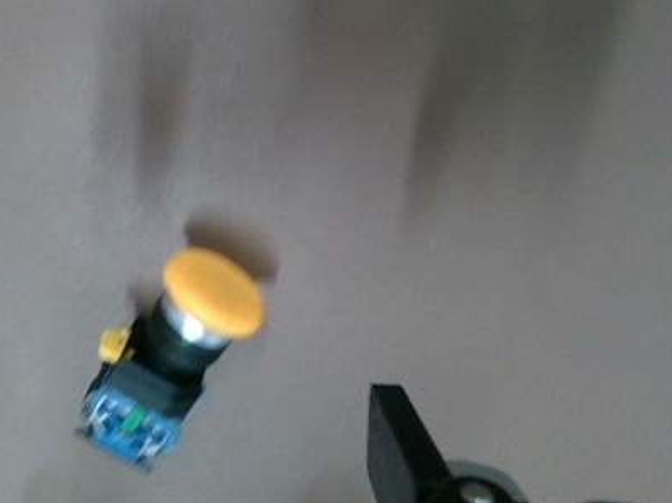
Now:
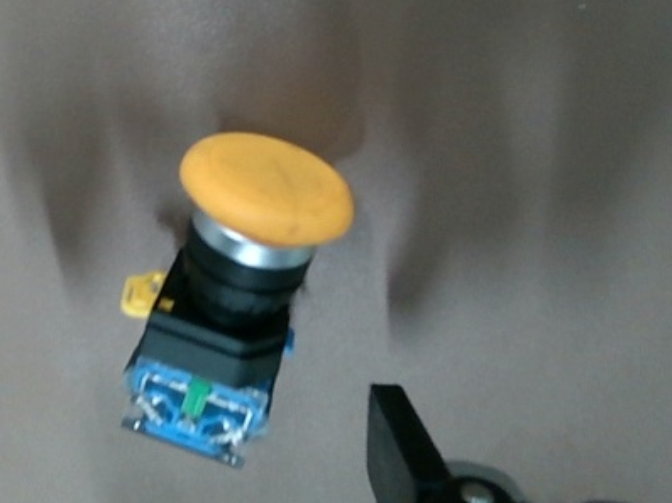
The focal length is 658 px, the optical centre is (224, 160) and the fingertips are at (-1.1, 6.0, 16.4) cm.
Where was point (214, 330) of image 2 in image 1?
[160, 376]
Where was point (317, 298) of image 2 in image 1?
[222, 365]
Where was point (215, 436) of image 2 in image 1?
[137, 449]
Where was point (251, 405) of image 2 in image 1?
[169, 430]
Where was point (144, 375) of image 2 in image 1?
[102, 398]
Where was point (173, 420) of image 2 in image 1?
[112, 433]
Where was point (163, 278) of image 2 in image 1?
[128, 334]
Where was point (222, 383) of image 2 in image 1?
[156, 412]
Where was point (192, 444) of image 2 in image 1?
[119, 453]
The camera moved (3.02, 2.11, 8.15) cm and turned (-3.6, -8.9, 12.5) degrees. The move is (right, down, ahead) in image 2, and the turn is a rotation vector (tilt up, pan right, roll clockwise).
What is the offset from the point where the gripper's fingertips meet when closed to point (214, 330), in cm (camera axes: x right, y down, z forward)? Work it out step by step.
In image 1: (160, 376)
Lens distortion: small
Without the rotation = (160, 376) rotated by (3.6, 8.9, -12.5) degrees = (305, 329)
Disparity in x = 305 - 214 = 91 px
Pixels from centre = 305 - 224 = 81 px
Depth = (focal length * move right - pixels from centre * move ahead) / disparity = (658 * 3.02 - 81 * 8.15) / 91 = (1987.16 - 660.15) / 91 = 1327.01 / 91 = 14.6 cm
Right of the camera = (x - centre x) * depth / focal length = (214 - 224) * 14.6 / 658 = -0.2 cm
Down from the camera = (y - centre y) * depth / focal length = (330 - 160) * 14.6 / 658 = 3.8 cm
From the fingertips = (right, down, depth) - fingertips = (-0.2, 3.8, 14.6) - (-1.1, 6.0, 16.4) = (0.9, -2.2, -1.8) cm
Would closing now pinch that exact spot? no
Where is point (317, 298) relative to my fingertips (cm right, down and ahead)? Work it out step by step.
In image 1: (222, 365)
Lens distortion: small
Without the rotation = (222, 365) rotated by (3.6, 8.9, -12.5) degrees = (364, 308)
Disparity in x = 364 - 317 = 47 px
Pixels from centre = 364 - 224 = 140 px
Depth = (focal length * move right - pixels from centre * move ahead) / disparity = (658 * 3.02 - 140 * 8.15) / 47 = (1987.16 - 1141) / 47 = 846.16 / 47 = 18.0 cm
Right of the camera = (x - centre x) * depth / focal length = (317 - 224) * 18.0 / 658 = 2.5 cm
Down from the camera = (y - centre y) * depth / focal length = (298 - 160) * 18.0 / 658 = 3.8 cm
From the fingertips = (right, down, depth) - fingertips = (2.5, 3.8, 18.0) - (-1.1, 6.0, 16.4) = (3.6, -2.2, 1.6) cm
Would closing now pinch that exact spot? no
